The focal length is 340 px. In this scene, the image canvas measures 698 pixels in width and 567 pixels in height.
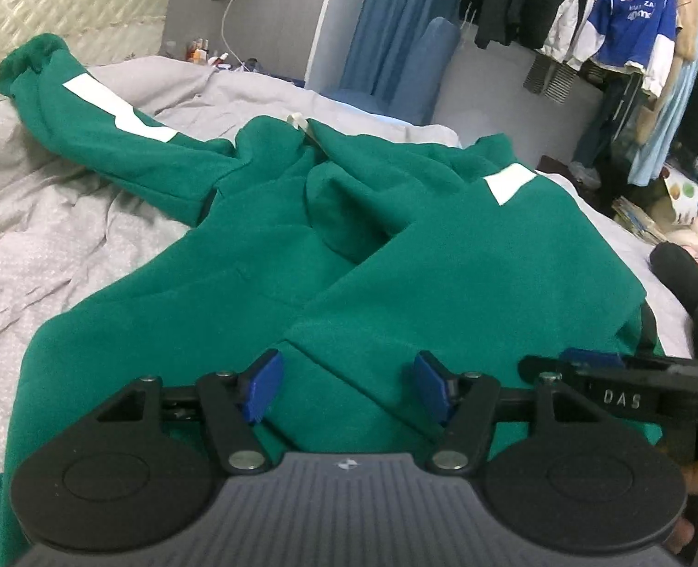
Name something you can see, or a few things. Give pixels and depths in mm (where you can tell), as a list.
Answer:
- blue chair (423,62): 1266 mm
- clothes rack (626,43)
- grey bedsheet (64,228): 243 mm
- large green sweatshirt (304,274)

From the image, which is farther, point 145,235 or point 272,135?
point 272,135

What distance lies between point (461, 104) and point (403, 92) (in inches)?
36.42

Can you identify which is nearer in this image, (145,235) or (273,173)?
(145,235)

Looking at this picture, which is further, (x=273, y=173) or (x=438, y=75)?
(x=438, y=75)

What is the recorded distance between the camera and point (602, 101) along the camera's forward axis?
5.462 feet

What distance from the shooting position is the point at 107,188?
312 millimetres

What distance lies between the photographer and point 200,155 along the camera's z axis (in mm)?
292

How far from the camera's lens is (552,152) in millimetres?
2099

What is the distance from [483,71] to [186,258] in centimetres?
239.4

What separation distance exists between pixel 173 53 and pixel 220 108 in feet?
2.756

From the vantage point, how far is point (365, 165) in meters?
0.338

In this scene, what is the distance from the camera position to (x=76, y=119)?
0.280 metres

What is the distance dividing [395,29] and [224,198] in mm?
2196

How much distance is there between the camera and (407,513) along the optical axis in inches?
1.96

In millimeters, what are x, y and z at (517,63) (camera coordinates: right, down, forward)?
(1122, -1460, 1743)

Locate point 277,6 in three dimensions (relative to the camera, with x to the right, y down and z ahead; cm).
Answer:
(-30.4, -118.1, 109.4)

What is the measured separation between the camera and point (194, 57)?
97.5 centimetres
